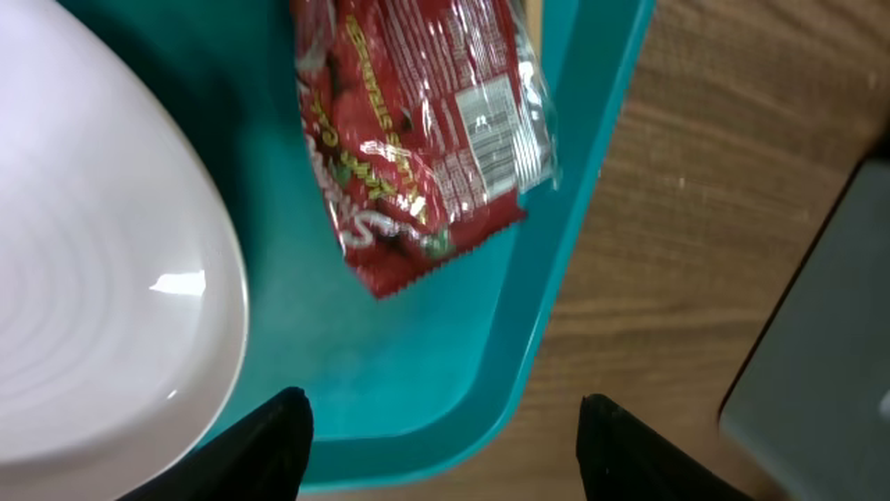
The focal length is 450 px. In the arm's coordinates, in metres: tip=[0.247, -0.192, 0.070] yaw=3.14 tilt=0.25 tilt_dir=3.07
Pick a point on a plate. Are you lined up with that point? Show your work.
Plate: at (125, 287)
Where the gripper would land: (390, 248)
Error right in the image ≈ -0.084 m
Error up in the image ≈ 0.000 m
Image right, in the arm's axes = (cos(yaw), sin(yaw)) = (cos(3.14), sin(3.14)) = (-1.000, 0.002)
Image up, in the arm's axes = (-sin(yaw), cos(yaw)) = (-0.002, -1.000)
Move = error right × image right + error up × image up = -0.084 × (-1.000, 0.002) + 0.000 × (-0.002, -1.000) = (0.084, 0.000) m
Goal = tip + move = (0.247, -0.192) + (0.084, 0.000) = (0.331, -0.192) m
Length of the move = √(0.084² + 0.000²) = 0.084 m
Lined up (within 0.02 m)? 0.084 ≥ 0.02, so no
